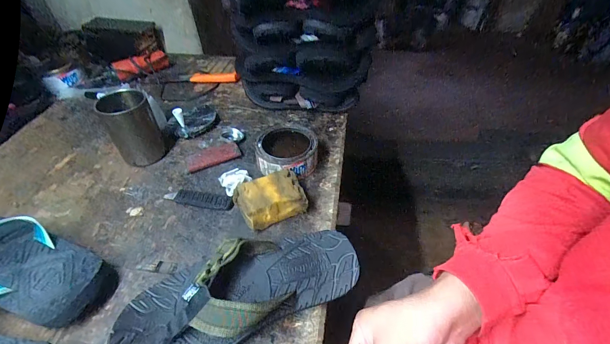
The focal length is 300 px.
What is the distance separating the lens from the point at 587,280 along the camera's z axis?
0.24 m

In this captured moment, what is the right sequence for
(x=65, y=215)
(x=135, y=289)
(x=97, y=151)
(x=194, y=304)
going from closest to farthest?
1. (x=194, y=304)
2. (x=135, y=289)
3. (x=65, y=215)
4. (x=97, y=151)

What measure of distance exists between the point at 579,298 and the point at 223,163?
476 millimetres

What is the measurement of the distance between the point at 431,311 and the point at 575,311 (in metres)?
0.11

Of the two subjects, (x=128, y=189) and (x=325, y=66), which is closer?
(x=128, y=189)

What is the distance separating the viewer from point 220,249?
34.0 centimetres

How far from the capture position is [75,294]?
0.33 metres

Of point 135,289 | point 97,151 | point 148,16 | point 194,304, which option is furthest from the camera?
point 148,16

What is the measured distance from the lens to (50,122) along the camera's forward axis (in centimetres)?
64.6

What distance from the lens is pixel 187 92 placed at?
2.355 feet

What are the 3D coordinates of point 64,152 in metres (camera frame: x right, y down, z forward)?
(-0.458, -0.037, 0.569)

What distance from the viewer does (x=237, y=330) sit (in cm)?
28.2

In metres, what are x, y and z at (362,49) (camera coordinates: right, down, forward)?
(0.110, -0.232, 0.566)

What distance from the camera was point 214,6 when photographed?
2.529ft

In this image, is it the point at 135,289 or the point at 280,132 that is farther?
the point at 280,132

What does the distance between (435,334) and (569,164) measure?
22.8 cm

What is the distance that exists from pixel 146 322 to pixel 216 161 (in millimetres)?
276

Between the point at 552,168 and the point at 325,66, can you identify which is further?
the point at 325,66

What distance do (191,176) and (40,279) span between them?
0.23 meters

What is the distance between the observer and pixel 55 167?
54.0 centimetres

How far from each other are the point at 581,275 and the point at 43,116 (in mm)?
932

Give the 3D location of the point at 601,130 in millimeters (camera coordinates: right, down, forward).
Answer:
(265, -37, 267)

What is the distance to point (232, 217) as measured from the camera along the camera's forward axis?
1.448ft
